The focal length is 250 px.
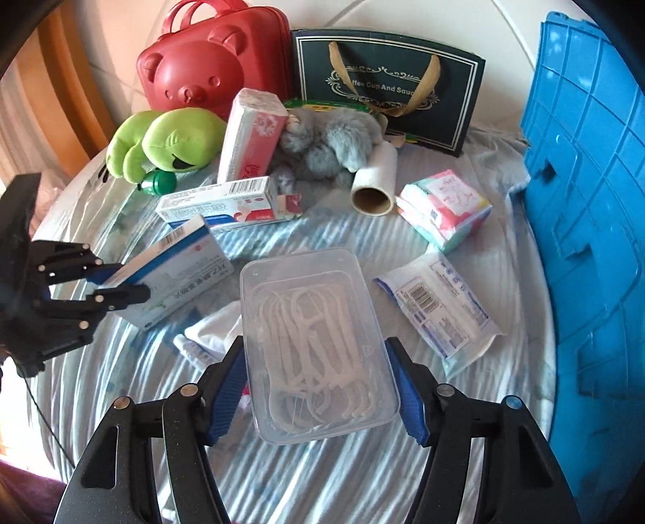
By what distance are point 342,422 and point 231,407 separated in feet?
0.154

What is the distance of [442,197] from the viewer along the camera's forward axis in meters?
0.208

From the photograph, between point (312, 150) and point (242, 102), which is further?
point (312, 150)

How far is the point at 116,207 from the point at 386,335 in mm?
449

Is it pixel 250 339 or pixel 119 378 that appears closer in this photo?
pixel 250 339

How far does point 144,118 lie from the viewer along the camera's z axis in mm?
248

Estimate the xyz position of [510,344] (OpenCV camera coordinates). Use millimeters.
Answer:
(176, 63, 169)

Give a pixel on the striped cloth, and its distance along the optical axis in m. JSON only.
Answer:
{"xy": [322, 476], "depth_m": 0.139}

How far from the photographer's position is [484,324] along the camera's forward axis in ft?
0.569

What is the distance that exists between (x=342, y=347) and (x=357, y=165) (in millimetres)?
197

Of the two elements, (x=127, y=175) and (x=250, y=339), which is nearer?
(x=250, y=339)

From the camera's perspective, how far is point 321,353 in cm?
10.7

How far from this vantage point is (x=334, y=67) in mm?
252

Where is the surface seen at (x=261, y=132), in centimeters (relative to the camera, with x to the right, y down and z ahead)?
(-5.4, -13.7, 20.6)

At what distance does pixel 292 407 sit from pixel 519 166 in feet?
1.651

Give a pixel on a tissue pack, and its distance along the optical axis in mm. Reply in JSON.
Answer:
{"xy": [443, 210], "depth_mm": 201}

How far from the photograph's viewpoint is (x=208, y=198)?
211mm

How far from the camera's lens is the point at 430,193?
8.28 inches

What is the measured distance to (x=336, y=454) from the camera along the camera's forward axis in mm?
148

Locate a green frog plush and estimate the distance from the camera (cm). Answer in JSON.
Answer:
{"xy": [169, 141], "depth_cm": 23.5}

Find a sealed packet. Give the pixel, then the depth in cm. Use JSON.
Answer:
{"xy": [439, 306], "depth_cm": 18.6}
